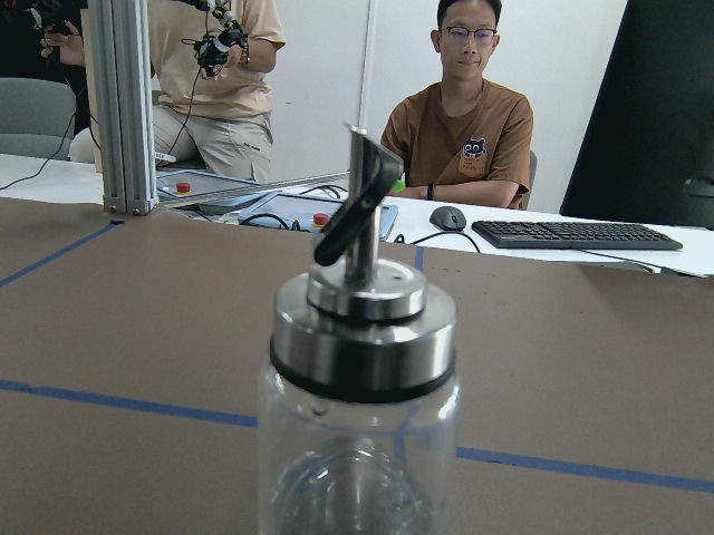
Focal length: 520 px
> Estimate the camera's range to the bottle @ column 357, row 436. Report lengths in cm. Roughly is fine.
13 centimetres
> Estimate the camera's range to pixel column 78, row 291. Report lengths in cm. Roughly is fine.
49 centimetres
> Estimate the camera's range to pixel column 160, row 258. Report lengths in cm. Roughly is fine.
59 centimetres
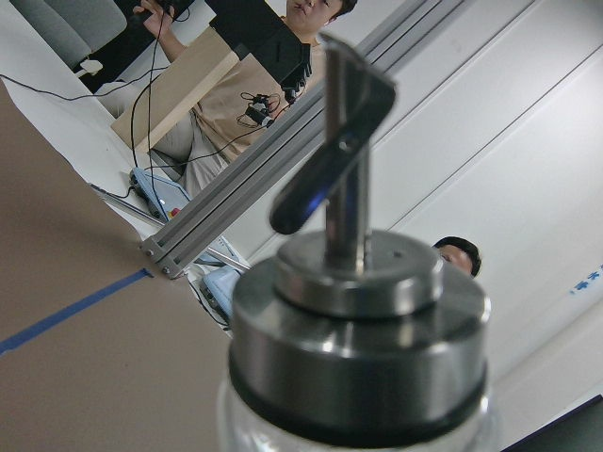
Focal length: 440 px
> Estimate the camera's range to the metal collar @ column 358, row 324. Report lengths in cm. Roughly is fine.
15 centimetres
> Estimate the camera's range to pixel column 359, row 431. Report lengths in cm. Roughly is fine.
14 centimetres
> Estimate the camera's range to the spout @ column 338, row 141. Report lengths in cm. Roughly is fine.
15 centimetres
